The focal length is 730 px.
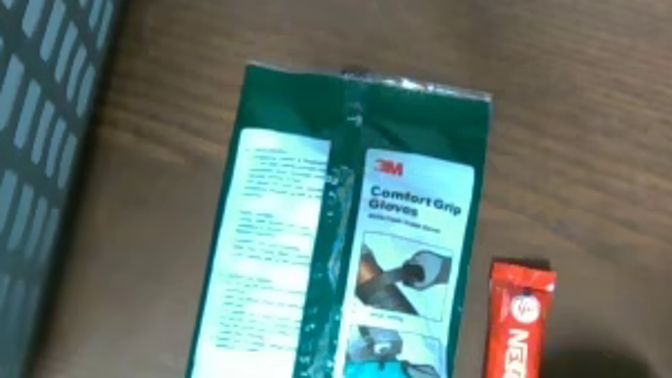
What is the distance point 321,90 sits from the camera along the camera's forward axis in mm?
405

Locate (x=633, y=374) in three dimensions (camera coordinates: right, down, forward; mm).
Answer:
(156, 98, 373)

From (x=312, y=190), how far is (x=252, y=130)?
49 mm

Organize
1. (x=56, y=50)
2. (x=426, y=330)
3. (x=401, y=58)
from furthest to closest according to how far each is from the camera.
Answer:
(x=401, y=58), (x=426, y=330), (x=56, y=50)

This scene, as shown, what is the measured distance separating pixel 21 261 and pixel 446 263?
7.98 inches

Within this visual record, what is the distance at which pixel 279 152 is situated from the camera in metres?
0.39

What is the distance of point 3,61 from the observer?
0.816 feet

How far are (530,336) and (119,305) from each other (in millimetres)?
212

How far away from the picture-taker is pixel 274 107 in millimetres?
401

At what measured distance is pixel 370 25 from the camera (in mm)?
421

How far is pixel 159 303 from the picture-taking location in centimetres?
37.9

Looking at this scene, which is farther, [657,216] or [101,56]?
[657,216]

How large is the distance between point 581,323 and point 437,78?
157 millimetres

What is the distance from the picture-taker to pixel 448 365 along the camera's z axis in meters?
0.37

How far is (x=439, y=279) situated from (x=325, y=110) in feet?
0.36

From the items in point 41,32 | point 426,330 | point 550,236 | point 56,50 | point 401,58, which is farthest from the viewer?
point 401,58

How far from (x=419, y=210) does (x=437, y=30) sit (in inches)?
4.44

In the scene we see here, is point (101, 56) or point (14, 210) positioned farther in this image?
point (101, 56)

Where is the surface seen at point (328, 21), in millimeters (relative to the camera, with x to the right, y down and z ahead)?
(-4, -98, 421)

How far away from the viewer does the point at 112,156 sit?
1.308 feet

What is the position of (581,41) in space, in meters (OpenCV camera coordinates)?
(0.146, -0.088, 0.420)

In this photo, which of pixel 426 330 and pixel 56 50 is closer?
pixel 56 50

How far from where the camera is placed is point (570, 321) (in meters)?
0.38
